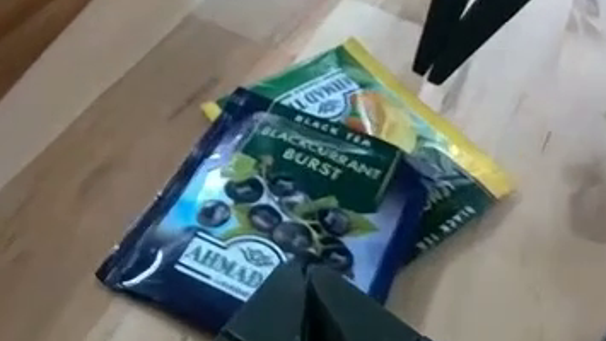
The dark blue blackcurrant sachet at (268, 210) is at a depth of 15 cm.
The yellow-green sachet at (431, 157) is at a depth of 17 cm.
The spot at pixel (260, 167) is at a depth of 16 cm.
